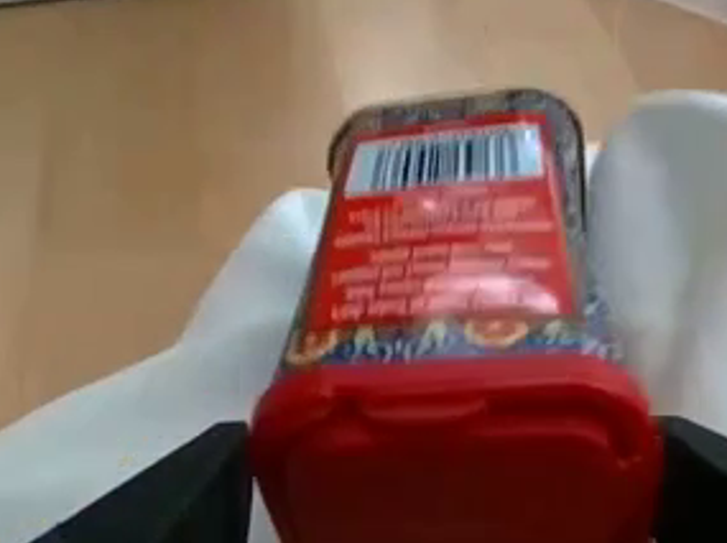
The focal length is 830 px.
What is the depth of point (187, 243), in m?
0.233
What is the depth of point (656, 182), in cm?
14.5
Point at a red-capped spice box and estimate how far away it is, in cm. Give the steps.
Location: (455, 434)
Endpoints: (264, 395), (641, 395)
Apparent size = 641 - 264 = 377 px
Actual size: about 4.2 cm
Depth = focal length * actual size / apparent size = 830 * 4.2 / 377 = 9.2 cm
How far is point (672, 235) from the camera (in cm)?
14.3
